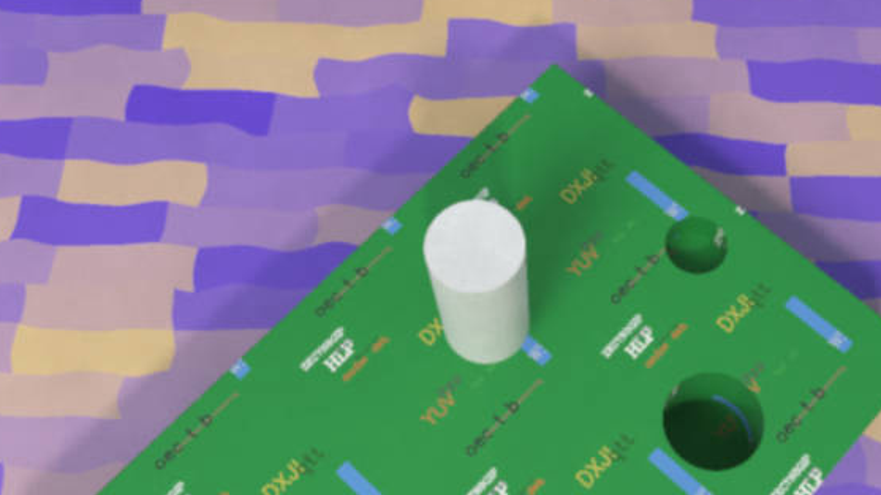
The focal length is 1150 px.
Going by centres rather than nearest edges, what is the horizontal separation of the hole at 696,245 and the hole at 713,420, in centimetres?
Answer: 5
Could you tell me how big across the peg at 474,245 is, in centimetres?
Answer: 2
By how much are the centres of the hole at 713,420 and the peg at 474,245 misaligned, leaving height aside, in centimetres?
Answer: 6
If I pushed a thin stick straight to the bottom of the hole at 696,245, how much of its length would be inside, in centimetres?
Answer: 1
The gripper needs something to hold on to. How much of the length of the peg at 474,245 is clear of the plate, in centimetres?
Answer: 5
